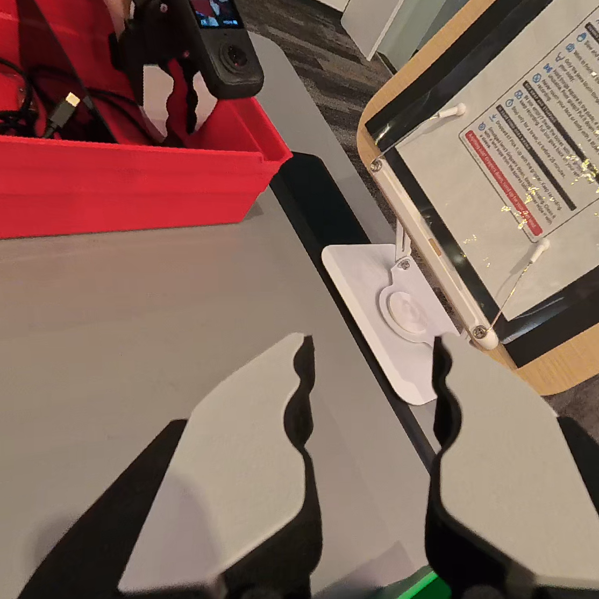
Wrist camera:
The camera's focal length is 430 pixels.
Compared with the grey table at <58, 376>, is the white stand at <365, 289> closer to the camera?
No
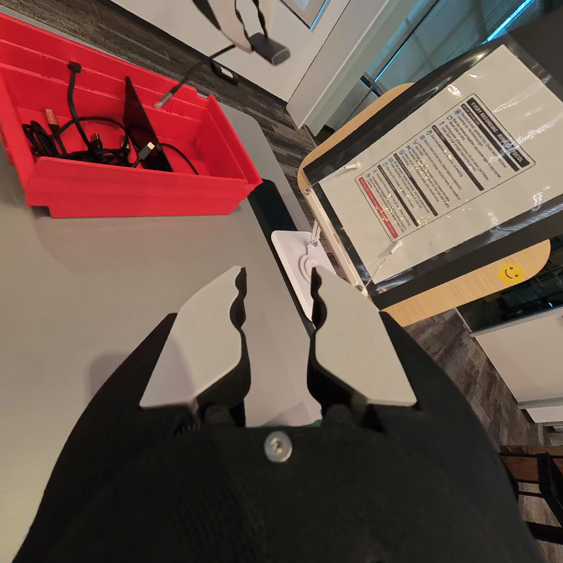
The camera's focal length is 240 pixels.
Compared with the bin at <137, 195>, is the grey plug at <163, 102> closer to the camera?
No
